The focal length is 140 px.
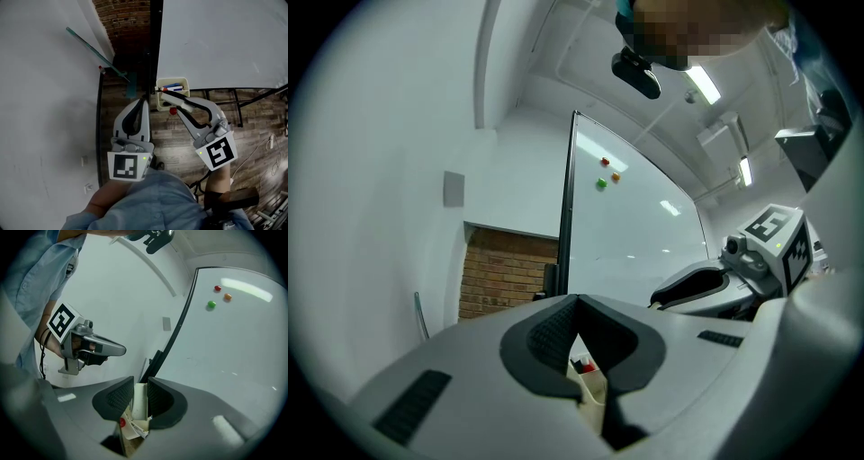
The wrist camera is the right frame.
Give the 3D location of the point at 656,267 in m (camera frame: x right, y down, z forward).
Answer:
(0.247, 0.118, 0.377)

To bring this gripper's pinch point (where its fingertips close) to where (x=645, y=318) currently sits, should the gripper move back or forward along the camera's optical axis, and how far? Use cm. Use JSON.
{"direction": "back", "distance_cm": 5.5}

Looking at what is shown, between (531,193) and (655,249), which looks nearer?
(655,249)

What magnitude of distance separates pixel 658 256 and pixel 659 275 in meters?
0.061

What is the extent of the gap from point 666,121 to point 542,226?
2.378 metres

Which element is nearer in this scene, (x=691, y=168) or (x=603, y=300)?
(x=603, y=300)

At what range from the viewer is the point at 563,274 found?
227 mm

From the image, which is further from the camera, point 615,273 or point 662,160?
point 662,160

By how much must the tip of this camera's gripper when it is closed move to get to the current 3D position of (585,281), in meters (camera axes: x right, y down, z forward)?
(0.009, 0.045, 0.138)

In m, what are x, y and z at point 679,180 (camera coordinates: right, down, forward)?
(2.284, -1.072, 2.486)

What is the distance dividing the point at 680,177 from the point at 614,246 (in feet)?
10.603

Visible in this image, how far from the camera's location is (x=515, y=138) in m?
1.114

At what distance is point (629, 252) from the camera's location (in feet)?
1.087

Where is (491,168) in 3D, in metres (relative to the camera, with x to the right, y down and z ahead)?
(-0.688, -0.492, 0.935)

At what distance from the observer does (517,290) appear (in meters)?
0.894

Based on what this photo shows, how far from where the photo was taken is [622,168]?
0.439m

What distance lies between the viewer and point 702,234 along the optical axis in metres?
0.836

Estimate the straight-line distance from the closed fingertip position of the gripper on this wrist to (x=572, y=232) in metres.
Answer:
0.163

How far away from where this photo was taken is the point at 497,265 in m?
0.890

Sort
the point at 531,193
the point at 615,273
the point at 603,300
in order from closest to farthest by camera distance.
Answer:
the point at 603,300, the point at 615,273, the point at 531,193

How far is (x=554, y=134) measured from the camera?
53.32 inches

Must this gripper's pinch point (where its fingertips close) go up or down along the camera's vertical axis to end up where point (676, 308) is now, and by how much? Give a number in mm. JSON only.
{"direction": "down", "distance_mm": 23}

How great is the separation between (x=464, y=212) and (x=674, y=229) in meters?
1.207

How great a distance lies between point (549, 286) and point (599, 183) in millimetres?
276

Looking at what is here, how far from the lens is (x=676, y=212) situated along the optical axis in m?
0.604

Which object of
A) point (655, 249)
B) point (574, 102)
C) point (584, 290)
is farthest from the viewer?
point (574, 102)

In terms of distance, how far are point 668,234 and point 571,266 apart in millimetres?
455
